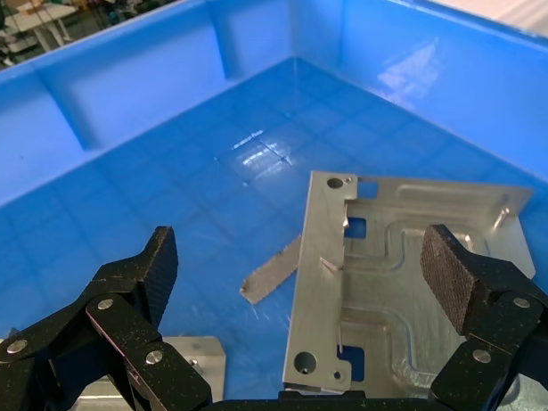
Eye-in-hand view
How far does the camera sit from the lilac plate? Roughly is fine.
Not found.
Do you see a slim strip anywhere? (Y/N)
Y.
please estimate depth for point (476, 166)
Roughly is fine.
317 millimetres.
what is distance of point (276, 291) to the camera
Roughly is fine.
252 millimetres.
